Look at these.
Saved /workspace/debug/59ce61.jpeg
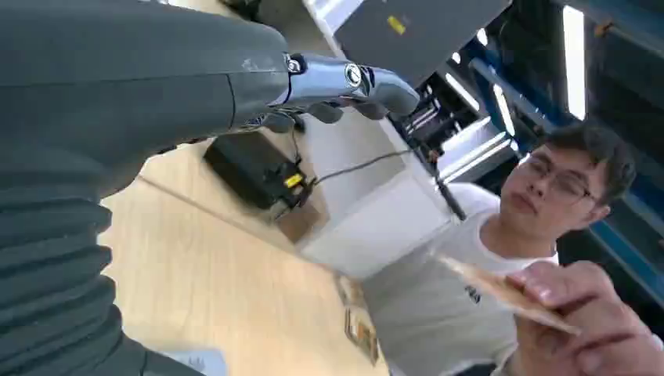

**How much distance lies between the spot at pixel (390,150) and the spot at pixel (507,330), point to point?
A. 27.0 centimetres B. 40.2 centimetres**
B.

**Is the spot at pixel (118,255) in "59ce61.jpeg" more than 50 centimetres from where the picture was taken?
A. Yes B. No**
B.

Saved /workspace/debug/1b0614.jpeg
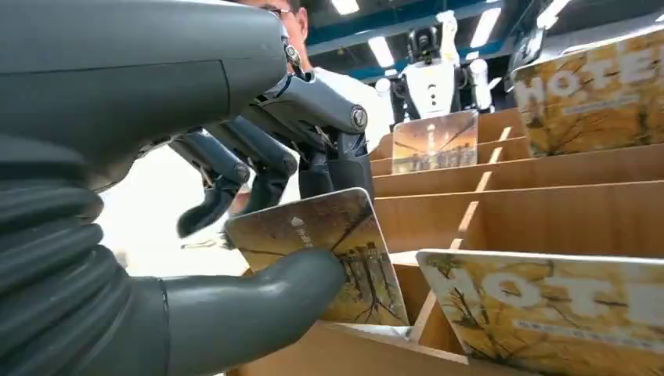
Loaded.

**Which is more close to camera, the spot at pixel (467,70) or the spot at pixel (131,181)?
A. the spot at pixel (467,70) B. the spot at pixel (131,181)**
B.

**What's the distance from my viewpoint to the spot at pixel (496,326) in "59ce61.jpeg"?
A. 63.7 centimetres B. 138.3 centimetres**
A.

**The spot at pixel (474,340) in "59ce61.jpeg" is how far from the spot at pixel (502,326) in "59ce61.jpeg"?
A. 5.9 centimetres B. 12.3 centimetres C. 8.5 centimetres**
A.

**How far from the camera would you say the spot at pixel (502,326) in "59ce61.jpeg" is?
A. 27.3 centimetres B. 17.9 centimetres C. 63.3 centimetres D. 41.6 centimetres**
C.

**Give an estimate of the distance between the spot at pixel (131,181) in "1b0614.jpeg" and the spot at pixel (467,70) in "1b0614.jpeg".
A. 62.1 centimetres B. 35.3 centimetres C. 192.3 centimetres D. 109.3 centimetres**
C.

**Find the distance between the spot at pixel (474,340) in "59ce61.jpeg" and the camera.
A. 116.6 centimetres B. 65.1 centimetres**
B.

